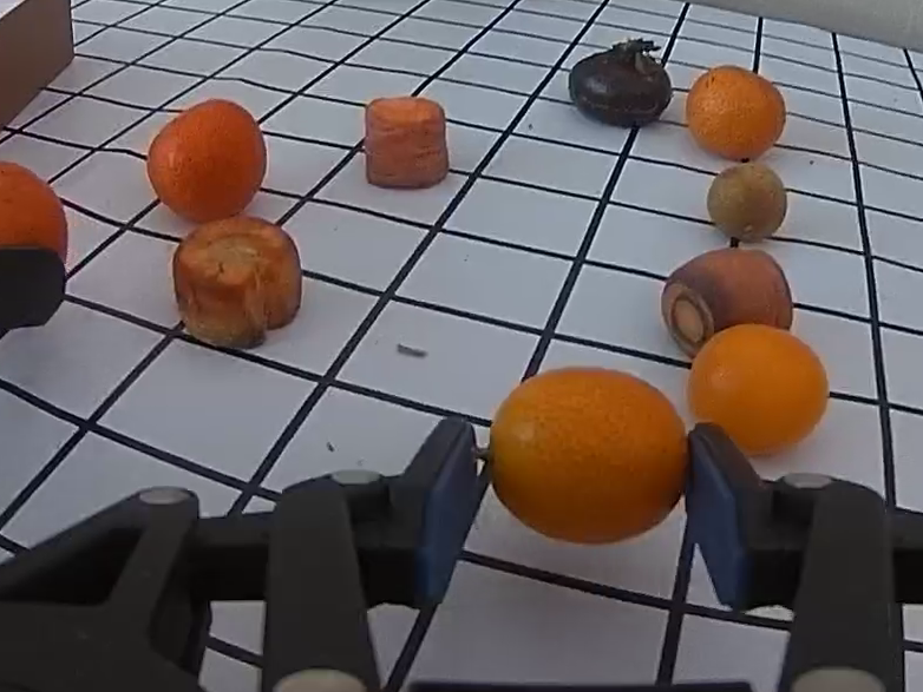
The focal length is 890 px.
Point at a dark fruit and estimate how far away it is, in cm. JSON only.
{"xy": [619, 85], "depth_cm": 36.0}
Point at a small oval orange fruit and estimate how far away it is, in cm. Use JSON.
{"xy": [587, 447], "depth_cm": 13.1}
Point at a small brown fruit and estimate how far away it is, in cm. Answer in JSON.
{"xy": [724, 288], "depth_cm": 22.7}
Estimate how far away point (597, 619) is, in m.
0.163
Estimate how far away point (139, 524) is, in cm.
8.0
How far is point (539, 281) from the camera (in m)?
0.265
